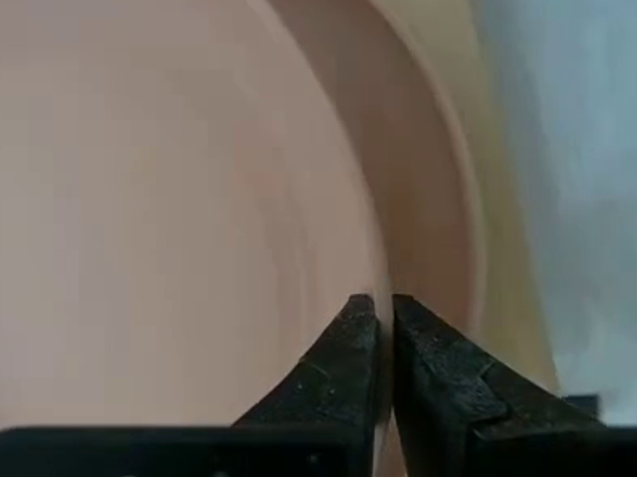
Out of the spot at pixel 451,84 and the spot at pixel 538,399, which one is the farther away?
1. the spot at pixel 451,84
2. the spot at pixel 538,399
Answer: 1
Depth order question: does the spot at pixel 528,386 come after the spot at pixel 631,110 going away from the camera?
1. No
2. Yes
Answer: 1
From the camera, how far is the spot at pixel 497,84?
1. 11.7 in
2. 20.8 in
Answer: 1
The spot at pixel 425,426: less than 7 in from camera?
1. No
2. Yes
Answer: 2
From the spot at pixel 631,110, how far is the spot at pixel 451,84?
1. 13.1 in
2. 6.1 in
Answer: 2
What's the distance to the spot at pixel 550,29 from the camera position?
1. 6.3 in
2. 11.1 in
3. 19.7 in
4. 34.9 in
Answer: 2
